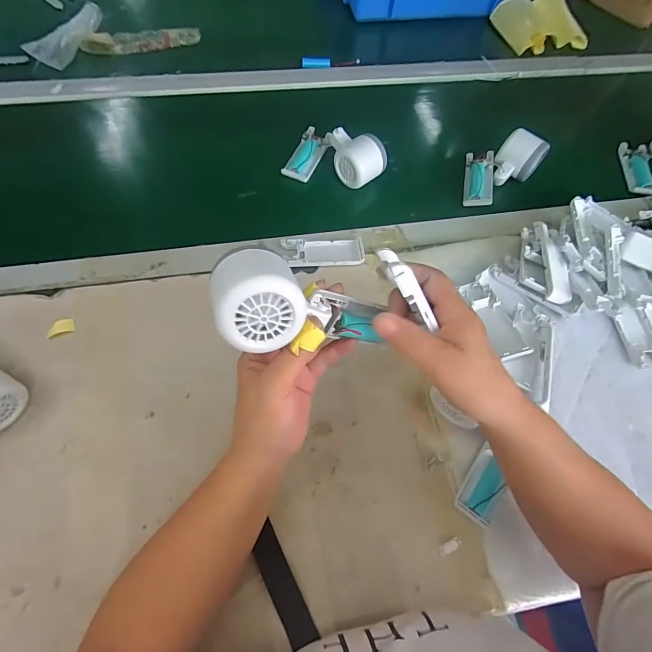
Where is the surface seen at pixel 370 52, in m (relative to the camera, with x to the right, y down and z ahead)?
(0.088, -0.539, 0.754)

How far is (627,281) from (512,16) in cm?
59.7

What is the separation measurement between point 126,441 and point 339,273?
306 mm

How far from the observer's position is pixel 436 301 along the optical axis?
0.281m

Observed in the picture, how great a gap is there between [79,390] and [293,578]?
296mm

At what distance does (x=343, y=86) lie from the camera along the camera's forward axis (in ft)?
2.184

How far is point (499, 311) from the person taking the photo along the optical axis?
1.488 ft

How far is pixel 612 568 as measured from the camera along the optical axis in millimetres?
283

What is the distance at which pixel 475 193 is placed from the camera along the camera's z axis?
541 mm

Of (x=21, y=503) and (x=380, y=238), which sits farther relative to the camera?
(x=380, y=238)

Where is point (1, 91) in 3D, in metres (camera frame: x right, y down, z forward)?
(-0.498, -0.359, 0.588)

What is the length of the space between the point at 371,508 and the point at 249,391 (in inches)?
8.01

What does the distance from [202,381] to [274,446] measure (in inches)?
7.44

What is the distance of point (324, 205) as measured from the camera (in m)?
0.569

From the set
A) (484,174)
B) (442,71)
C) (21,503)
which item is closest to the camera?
(21,503)

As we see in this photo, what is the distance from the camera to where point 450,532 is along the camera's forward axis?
375mm

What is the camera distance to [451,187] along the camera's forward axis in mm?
581

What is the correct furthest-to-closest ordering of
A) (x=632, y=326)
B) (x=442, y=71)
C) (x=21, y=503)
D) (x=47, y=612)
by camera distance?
(x=442, y=71) > (x=632, y=326) > (x=21, y=503) > (x=47, y=612)

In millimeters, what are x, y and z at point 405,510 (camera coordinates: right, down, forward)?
(80, 186, 385)

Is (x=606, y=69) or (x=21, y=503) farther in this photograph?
(x=606, y=69)

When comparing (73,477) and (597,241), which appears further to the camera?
(597,241)

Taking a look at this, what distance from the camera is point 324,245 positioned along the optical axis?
0.500 metres

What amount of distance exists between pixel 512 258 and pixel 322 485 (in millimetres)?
364
